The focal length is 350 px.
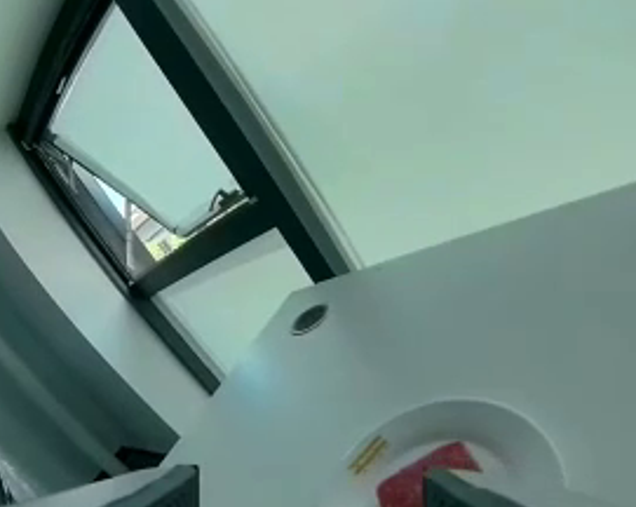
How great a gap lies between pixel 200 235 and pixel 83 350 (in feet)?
2.579

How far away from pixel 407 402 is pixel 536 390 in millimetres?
99

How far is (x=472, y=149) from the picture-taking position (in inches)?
27.90

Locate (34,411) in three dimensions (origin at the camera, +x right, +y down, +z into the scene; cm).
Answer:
(-153.8, 82.7, 146.9)

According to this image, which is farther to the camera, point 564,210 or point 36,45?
point 36,45

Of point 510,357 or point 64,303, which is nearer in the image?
point 510,357

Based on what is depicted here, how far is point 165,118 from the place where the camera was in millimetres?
1077

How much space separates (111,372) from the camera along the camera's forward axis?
4.077ft

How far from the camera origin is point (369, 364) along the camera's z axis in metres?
0.335

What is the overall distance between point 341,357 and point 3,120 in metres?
1.564

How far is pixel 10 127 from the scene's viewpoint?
3.689ft

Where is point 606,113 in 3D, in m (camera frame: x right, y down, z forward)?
(0.553, -0.279, 0.564)

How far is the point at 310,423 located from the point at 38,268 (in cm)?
130.4

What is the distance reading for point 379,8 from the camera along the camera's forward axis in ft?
2.091

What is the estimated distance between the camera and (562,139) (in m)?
0.624

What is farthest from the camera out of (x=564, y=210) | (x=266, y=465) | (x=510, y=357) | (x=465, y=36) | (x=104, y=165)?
(x=104, y=165)

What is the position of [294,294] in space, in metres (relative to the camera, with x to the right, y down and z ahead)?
(-0.041, 0.073, 0.622)

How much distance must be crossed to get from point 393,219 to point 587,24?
0.580m

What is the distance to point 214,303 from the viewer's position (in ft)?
4.272

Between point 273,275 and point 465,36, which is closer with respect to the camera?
point 465,36

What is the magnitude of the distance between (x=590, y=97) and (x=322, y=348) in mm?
677

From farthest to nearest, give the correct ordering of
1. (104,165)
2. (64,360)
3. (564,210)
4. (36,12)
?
1. (64,360)
2. (104,165)
3. (36,12)
4. (564,210)

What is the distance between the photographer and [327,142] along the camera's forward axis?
2.730ft
